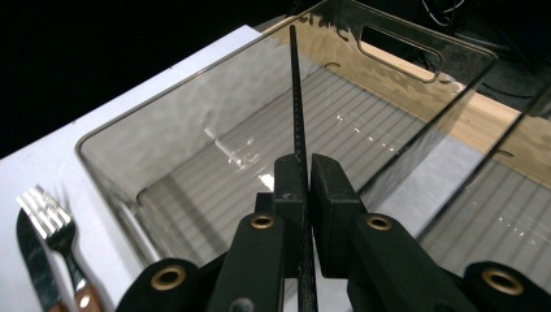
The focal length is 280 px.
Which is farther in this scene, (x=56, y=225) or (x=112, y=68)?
(x=112, y=68)

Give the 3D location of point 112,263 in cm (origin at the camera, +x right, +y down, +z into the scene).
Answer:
(-12.4, 8.2, 21.4)

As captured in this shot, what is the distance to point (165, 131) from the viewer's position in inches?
9.05

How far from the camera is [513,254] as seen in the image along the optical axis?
19.0 centimetres

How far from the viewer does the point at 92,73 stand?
0.454 metres

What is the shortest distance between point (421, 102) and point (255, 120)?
0.523 ft

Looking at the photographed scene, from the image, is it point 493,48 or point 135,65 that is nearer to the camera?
point 135,65

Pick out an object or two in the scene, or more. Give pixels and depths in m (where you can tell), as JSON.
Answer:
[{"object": "chopstick", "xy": [298, 111]}, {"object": "bin", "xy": [215, 150], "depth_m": 0.266}]

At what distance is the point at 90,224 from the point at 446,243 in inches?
10.96

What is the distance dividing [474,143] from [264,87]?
0.196 meters

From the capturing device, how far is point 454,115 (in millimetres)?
210

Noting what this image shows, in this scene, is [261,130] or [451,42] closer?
[451,42]

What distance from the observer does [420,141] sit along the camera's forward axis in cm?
17.3

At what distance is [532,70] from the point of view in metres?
1.184

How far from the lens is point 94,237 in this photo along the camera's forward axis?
0.228 meters

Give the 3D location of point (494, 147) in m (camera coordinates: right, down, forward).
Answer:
(0.122, -0.005, 0.156)

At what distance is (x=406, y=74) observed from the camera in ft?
0.873

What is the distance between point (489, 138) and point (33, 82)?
564 mm
